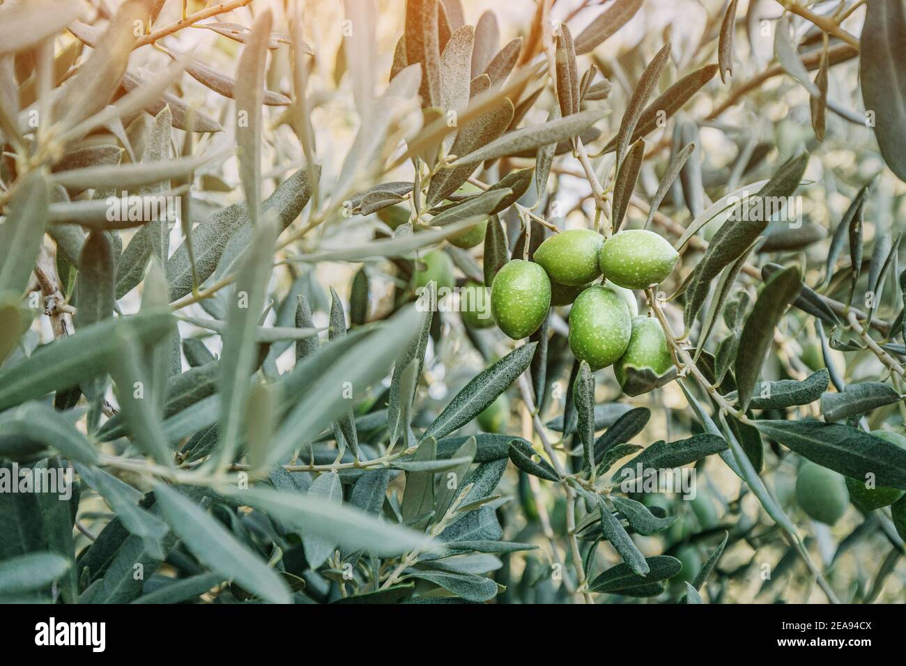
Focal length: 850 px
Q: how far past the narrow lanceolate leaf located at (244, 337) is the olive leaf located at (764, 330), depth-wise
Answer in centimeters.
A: Around 5 centimeters
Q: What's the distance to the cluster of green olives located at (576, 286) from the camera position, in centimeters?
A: Around 28 centimeters
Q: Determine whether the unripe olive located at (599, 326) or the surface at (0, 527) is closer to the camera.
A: The surface at (0, 527)
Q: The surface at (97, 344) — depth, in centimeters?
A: Around 17 centimeters
